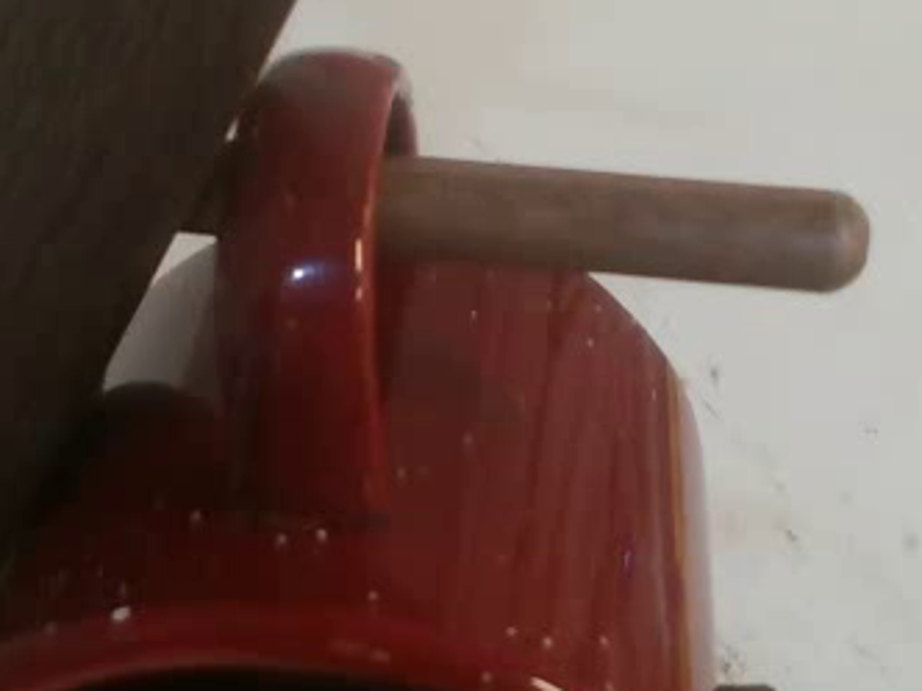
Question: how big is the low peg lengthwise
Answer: 4.6 cm

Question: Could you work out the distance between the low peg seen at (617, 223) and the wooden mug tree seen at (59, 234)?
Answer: 5.3 cm

